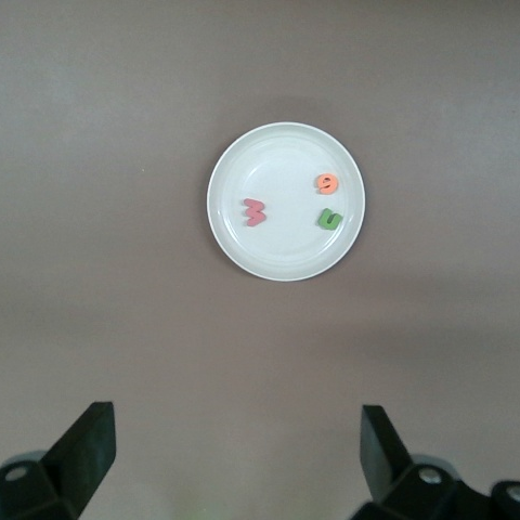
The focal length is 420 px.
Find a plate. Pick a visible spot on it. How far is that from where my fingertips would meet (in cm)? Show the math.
Where the fingertips would meet: at (241, 414), depth ≈ 16.4 cm
Plate: at (272, 168), depth ≈ 53.6 cm
Forward = object depth − fingertip depth = 53.6 − 16.4 = 37.2 cm
Right of the fingertips ≈ 1.5 cm
Down from the fingertips ≈ -17.9 cm
Total distance = √(forward² + right² + down²) = √(37.2² + 1.5² + (-17.9)²) = 41.3 cm
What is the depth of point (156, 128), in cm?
52.9
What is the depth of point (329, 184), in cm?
53.7
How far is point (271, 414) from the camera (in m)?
0.610
